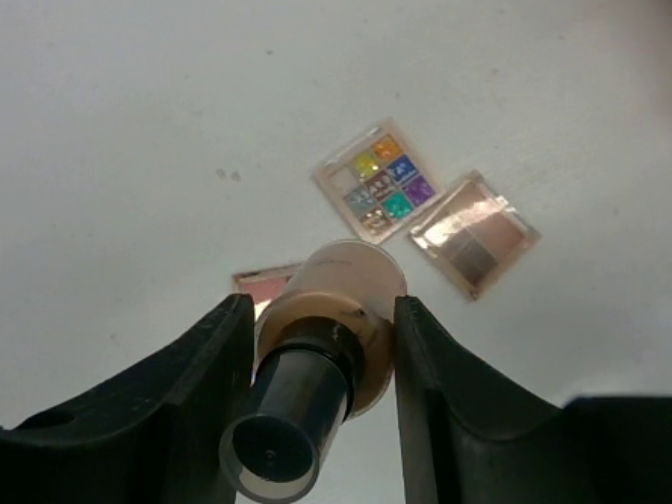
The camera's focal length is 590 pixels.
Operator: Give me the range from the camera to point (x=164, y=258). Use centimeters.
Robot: Roughly 42.5 centimeters
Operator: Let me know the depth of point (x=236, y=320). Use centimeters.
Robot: Roughly 12.5 centimeters
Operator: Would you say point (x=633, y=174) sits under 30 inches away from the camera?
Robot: Yep
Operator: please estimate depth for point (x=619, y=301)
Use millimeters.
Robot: Roughly 415 millimeters
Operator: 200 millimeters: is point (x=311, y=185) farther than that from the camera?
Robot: Yep
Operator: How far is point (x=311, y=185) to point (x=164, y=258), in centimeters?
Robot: Roughly 11.7 centimeters
